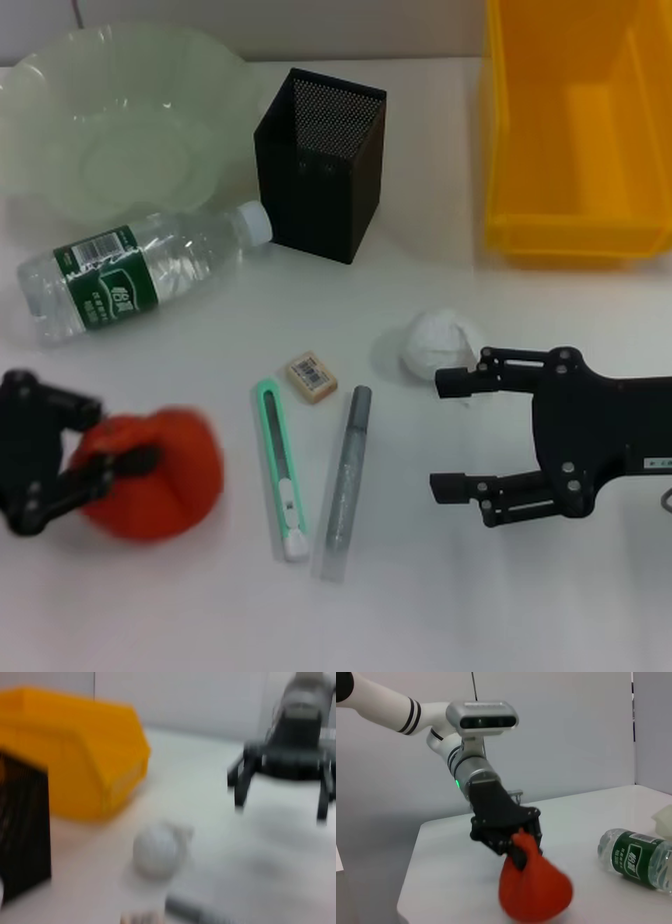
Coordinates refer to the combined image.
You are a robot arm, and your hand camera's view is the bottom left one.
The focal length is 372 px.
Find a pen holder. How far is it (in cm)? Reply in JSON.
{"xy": [10, 819], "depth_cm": 30.4}
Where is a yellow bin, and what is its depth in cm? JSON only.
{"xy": [63, 759], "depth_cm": 43.1}
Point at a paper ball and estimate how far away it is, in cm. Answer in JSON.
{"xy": [157, 850], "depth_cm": 35.5}
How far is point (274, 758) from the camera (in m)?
0.358
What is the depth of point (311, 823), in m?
0.515
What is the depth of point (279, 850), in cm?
44.4
